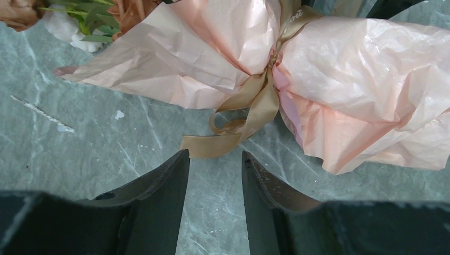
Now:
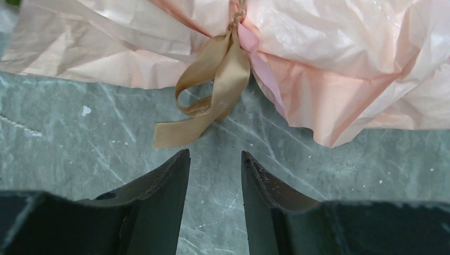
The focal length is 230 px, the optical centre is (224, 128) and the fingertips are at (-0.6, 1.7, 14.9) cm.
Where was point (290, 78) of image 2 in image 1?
[308, 113]
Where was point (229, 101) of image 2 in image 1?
[257, 128]
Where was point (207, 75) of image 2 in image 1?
[242, 105]
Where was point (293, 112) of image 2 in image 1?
[309, 143]
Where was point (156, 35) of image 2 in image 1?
[210, 73]
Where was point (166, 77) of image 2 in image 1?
[205, 101]
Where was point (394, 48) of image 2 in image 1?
[395, 101]
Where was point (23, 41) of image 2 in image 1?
[98, 62]
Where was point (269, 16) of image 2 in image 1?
[300, 65]
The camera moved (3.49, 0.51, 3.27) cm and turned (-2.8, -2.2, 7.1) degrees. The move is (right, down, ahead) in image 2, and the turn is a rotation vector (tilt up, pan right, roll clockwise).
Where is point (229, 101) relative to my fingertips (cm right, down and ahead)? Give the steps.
Same point in image 1: (257, 128)
Lens distortion: small
With the camera's turn undone = (257, 128) rotated by (2.8, 2.2, -7.1) degrees = (265, 112)
Shift in x = 265 - 229 = 36 px
Pixels from centre = 265 - 224 = 41 px
Depth = (focal length * move right - pixels from centre * move ahead) / shift = (230 * 3.49 - 41 * 3.27) / 36 = (802.7 - 134.07) / 36 = 668.63 / 36 = 18.6 cm
Right of the camera = (x - centre x) * depth / focal length = (229 - 224) * 18.6 / 230 = 0.4 cm
Down from the camera = (y - centre y) * depth / focal length = (101 - 128) * 18.6 / 230 = -2.2 cm
Offset = (right, down, depth) - fingertips = (0.4, -2.2, 18.6) - (-0.6, 1.7, 14.9) = (1.0, -3.9, 3.7) cm
Between the fingers? no
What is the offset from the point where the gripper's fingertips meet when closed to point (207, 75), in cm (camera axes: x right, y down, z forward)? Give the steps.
Same point in image 1: (242, 105)
Lens distortion: small
With the camera's turn undone = (242, 105) rotated by (2.8, 2.2, -7.1) degrees = (247, 91)
Shift in x = 247 - 207 = 40 px
Pixels from centre = 247 - 224 = 23 px
Depth = (focal length * move right - pixels from centre * move ahead) / shift = (230 * 3.49 - 23 * 3.27) / 40 = (802.7 - 75.21) / 40 = 727.49 / 40 = 18.2 cm
Right of the camera = (x - centre x) * depth / focal length = (207 - 224) * 18.2 / 230 = -1.3 cm
Down from the camera = (y - centre y) * depth / focal length = (75 - 128) * 18.2 / 230 = -4.2 cm
Offset = (right, down, depth) - fingertips = (-1.3, -4.2, 18.2) - (-0.6, 1.7, 14.9) = (-0.7, -5.9, 3.3) cm
Between the fingers? no
